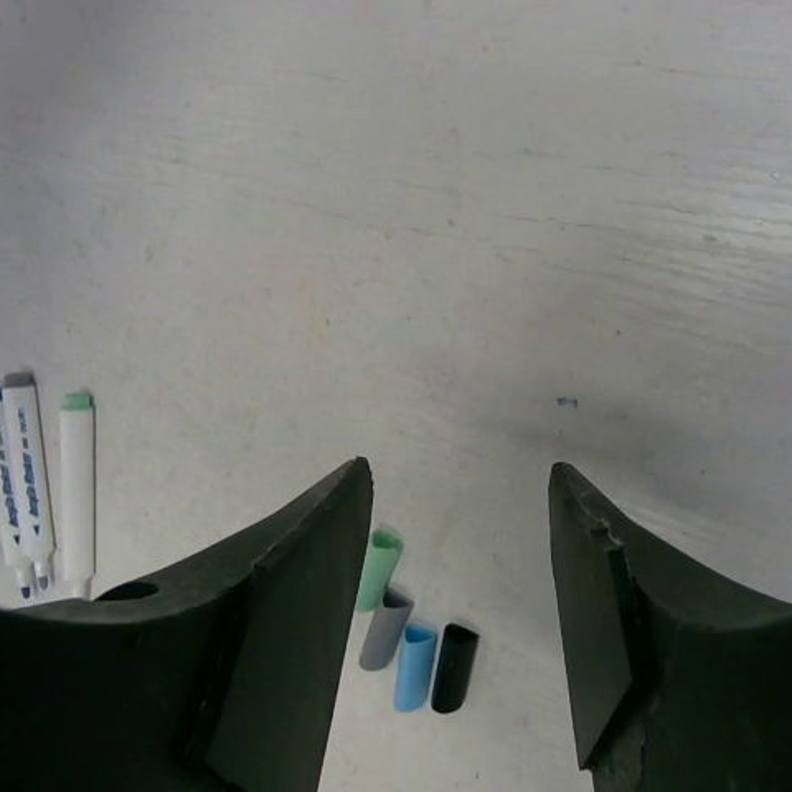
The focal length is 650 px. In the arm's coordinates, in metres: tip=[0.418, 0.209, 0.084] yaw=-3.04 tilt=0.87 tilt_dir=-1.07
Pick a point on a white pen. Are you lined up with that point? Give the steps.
White pen: at (17, 395)
Where the gripper would land if it went straight down: (556, 436)
Offset right in the picture ≈ -0.274 m
Offset up in the picture ≈ 0.003 m
Picture right, in the arm's axes = (cos(yaw), sin(yaw)) = (cos(-3.04), sin(-3.04)) = (-0.995, -0.101)
Picture up, in the arm's axes = (-sin(yaw), cos(yaw)) = (0.101, -0.995)
Move = offset right × picture right + offset up × picture up = -0.274 × (-0.995, -0.101) + 0.003 × (0.101, -0.995) = (0.273, 0.025) m
Target = tip + move = (0.418, 0.209) + (0.273, 0.025) = (0.691, 0.234) m
Distance to move = √(0.273² + 0.025²) = 0.274 m
Lined up (within 0.02 m)? 0.274 ≥ 0.02, so no
